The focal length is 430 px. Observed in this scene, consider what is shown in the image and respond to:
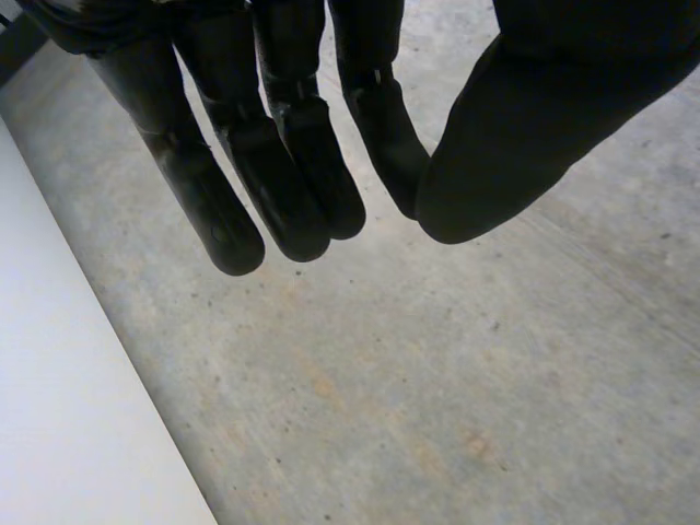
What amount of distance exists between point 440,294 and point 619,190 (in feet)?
0.837

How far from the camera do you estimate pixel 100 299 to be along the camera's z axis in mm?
753

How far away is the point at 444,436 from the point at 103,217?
0.730 meters

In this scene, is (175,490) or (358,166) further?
(358,166)

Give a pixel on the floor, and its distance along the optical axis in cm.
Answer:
(438, 383), 52.7 cm

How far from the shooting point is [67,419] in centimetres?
51.9

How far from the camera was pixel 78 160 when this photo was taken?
2.949 feet

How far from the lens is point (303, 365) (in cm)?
59.3

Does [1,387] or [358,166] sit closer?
[1,387]

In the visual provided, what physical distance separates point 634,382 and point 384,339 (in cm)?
28.5

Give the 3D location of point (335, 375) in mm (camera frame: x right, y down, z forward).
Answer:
(-21, 146, 573)

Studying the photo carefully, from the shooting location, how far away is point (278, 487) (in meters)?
0.551

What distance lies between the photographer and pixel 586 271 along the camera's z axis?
0.511 meters

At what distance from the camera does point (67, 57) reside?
1034 mm

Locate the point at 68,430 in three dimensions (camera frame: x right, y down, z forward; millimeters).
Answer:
(-339, 197, 510)

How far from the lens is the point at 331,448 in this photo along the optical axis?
54.5cm

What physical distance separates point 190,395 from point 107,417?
11.2 cm

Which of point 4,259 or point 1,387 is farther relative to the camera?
point 4,259
